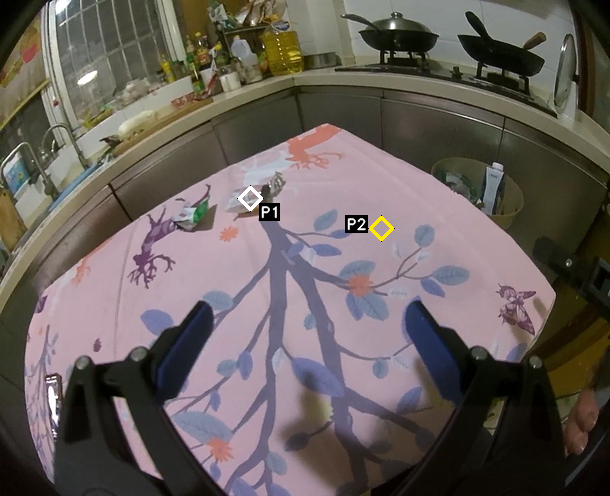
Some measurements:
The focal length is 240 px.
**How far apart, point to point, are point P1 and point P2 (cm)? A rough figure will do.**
19 cm

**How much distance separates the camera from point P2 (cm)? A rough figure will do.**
30 cm

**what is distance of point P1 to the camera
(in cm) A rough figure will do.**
33 cm

